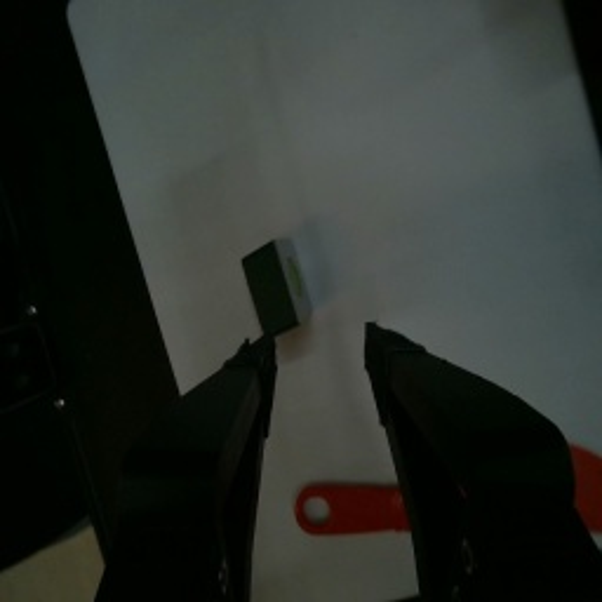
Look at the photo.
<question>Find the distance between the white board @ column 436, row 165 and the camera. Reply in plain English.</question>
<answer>The camera is 0.187m from the white board @ column 436, row 165.</answer>
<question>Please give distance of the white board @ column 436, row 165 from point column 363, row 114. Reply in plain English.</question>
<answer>Best guess: 0.043m.</answer>
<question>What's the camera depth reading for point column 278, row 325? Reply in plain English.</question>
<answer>Its depth is about 0.188m.</answer>
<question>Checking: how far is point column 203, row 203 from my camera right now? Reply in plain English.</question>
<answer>It's 0.214m away.</answer>
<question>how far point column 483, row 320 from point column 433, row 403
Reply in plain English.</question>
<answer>~0.130m</answer>
